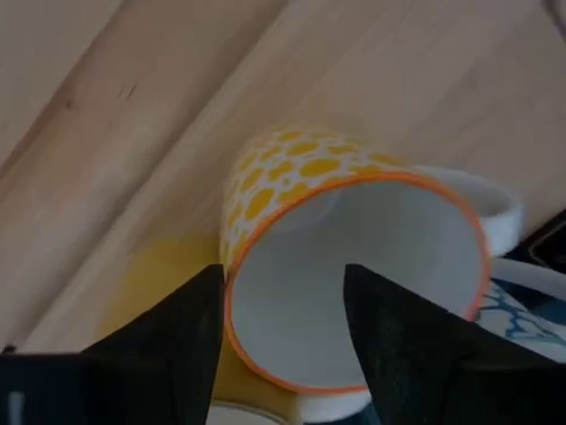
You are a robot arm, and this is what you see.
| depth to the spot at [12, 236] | 243 mm. |
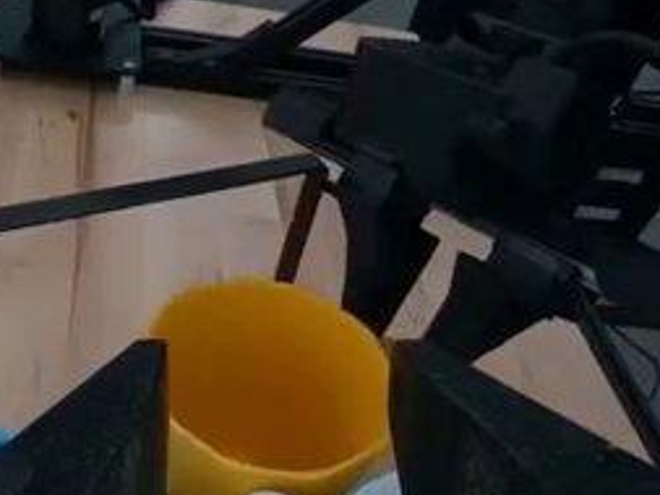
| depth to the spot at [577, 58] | 278 mm. |
